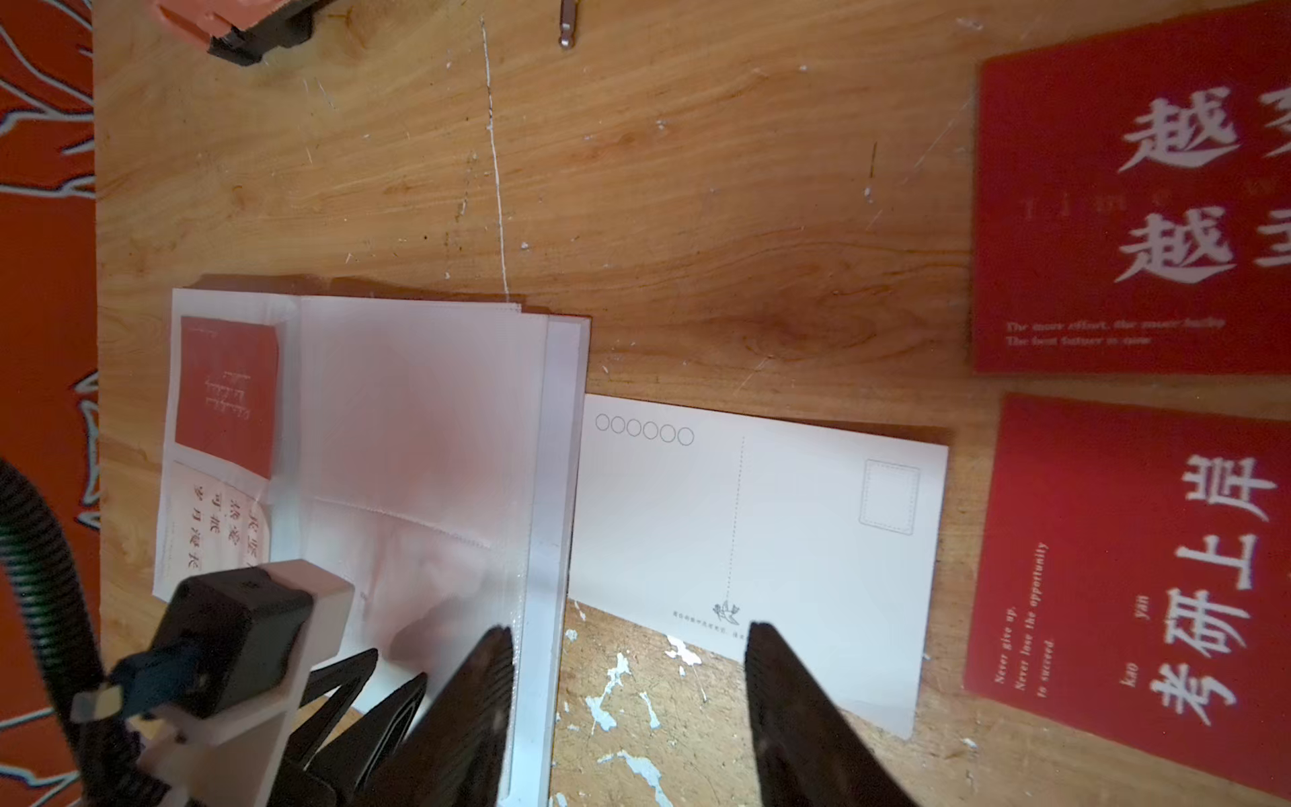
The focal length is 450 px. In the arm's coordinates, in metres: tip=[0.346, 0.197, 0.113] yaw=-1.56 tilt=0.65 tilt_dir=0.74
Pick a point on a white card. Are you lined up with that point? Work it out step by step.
White card: pixel (768, 545)
Going straight down, the gripper lands at: (743, 533)
Gap right in the picture: about 0.009 m
Gap up in the picture: about -0.003 m
Picture right, in the arm's axes = (cos(yaw), sin(yaw)) = (cos(-1.56), sin(-1.56)) = (0.011, -1.000)
Picture up, in the arm's axes = (-sin(yaw), cos(yaw)) = (1.000, 0.011)
Move = gap right * picture right + gap up * picture up = 0.009 * (0.011, -1.000) + (-0.003) * (1.000, 0.011) = (-0.003, -0.009) m
New position = tip + move = (0.346, 0.197) + (-0.003, -0.009) = (0.343, 0.188) m
Length of the move = sqrt((-0.003)^2 + (-0.009)^2) = 0.009 m
Lined up (within 0.02 m)? 0.009 < 0.02, so yes
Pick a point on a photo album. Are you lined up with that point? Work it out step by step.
Photo album: pixel (419, 419)
Going straight down, the gripper lands at: (743, 533)
Gap right in the picture: about -0.183 m
Gap up in the picture: about 0.038 m
Picture right, in the arm's axes = (cos(yaw), sin(yaw)) = (cos(-1.56), sin(-1.56)) = (0.011, -1.000)
Picture up, in the arm's axes = (-sin(yaw), cos(yaw)) = (1.000, 0.011)
Move = gap right * picture right + gap up * picture up = -0.183 * (0.011, -1.000) + 0.038 * (1.000, 0.011) = (0.036, 0.183) m
New position = tip + move = (0.346, 0.197) + (0.036, 0.183) = (0.382, 0.380) m
Length of the move = sqrt(0.036^2 + 0.183^2) = 0.187 m
Lined up (within 0.02 m)? 0.187 >= 0.02, so no
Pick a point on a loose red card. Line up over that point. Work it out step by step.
Loose red card: pixel (1131, 559)
Going straight down, the gripper lands at: (743, 533)
Gap right in the picture: about 0.112 m
Gap up in the picture: about 0.007 m, after correcting for the viewing angle (in raw pixels, the point is below the landing spot)
Picture right, in the arm's axes = (cos(yaw), sin(yaw)) = (cos(-1.56), sin(-1.56)) = (0.011, -1.000)
Picture up, in the arm's axes = (-sin(yaw), cos(yaw)) = (1.000, 0.011)
Move = gap right * picture right + gap up * picture up = 0.112 * (0.011, -1.000) + 0.007 * (1.000, 0.011) = (0.008, -0.112) m
New position = tip + move = (0.346, 0.197) + (0.008, -0.112) = (0.354, 0.085) m
Length of the move = sqrt(0.008^2 + (-0.112)^2) = 0.112 m
Already lined up (within 0.02 m)? 0.112 >= 0.02, so no
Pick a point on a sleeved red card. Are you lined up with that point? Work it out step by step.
Sleeved red card: pixel (227, 391)
Going straight down, the gripper lands at: (743, 533)
Gap right in the picture: about -0.363 m
Gap up in the picture: about 0.052 m
Picture right, in the arm's axes = (cos(yaw), sin(yaw)) = (cos(-1.56), sin(-1.56)) = (0.011, -1.000)
Picture up, in the arm's axes = (-sin(yaw), cos(yaw)) = (1.000, 0.011)
Move = gap right * picture right + gap up * picture up = -0.363 * (0.011, -1.000) + 0.052 * (1.000, 0.011) = (0.048, 0.364) m
New position = tip + move = (0.346, 0.197) + (0.048, 0.364) = (0.394, 0.561) m
Length of the move = sqrt(0.048^2 + 0.364^2) = 0.367 m
Lined up (within 0.02 m)? 0.367 >= 0.02, so no
